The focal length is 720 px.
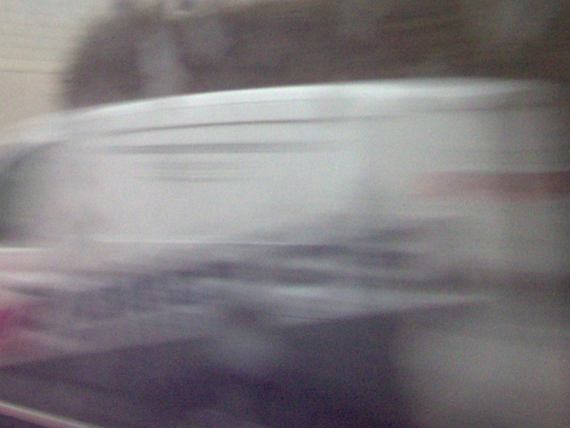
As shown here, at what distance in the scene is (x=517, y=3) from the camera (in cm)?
557

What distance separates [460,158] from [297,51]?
172 inches

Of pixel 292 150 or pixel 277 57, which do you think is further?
pixel 277 57

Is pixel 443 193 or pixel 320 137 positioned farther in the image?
pixel 320 137

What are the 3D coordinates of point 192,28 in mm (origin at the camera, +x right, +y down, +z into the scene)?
(-956, -1890, 7405)

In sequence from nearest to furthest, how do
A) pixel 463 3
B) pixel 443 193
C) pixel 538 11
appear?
1. pixel 443 193
2. pixel 538 11
3. pixel 463 3

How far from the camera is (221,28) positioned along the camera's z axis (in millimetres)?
7169

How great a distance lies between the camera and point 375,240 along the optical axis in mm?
2591

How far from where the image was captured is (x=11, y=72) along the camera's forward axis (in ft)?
51.0

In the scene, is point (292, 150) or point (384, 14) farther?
point (384, 14)

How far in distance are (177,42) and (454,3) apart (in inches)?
119

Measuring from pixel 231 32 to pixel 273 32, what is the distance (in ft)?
2.12

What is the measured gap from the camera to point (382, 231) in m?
2.59

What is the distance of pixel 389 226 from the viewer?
2552mm

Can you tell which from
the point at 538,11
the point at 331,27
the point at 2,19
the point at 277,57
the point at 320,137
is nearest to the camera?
the point at 320,137

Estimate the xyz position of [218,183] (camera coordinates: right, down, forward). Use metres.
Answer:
(-0.27, -0.12, 2.88)

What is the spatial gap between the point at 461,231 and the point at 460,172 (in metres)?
0.18

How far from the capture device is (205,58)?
729 centimetres

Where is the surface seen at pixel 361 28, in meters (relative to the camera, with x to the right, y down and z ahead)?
(0.62, -1.51, 6.21)

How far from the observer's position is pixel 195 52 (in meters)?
7.37

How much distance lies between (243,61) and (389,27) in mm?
1516

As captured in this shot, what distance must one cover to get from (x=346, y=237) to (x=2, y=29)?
1482cm

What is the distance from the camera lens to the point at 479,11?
576cm
